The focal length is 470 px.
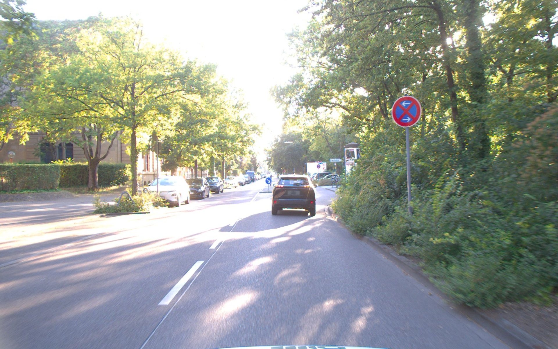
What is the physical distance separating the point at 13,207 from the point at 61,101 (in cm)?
588

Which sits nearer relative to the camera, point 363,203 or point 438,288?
point 438,288

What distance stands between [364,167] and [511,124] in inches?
311

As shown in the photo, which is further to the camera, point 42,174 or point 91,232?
point 42,174

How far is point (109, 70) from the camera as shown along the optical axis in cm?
2008

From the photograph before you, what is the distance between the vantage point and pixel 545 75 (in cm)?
751

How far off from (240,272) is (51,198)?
26558 mm

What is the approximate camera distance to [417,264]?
732 cm

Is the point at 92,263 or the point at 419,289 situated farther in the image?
the point at 92,263

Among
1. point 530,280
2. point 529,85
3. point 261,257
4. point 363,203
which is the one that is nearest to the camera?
point 530,280

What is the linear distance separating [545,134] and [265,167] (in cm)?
3694

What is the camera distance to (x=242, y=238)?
1133 cm

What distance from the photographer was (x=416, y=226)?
7031 mm

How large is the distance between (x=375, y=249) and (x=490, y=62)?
20.1 feet

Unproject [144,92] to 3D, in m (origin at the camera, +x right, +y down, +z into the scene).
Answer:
(-6.51, -3.53, 21.93)

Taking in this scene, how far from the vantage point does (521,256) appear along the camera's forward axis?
5992 millimetres

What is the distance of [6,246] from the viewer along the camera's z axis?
418 inches

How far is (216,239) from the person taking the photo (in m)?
11.4

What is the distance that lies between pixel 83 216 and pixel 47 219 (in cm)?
122

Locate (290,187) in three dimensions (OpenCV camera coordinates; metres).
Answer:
(0.27, 0.57, 17.80)

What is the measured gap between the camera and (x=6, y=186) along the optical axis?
28.9 meters

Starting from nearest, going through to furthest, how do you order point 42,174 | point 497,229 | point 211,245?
point 497,229
point 211,245
point 42,174

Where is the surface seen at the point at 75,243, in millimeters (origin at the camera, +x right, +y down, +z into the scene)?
(-5008, 1637, 11281)
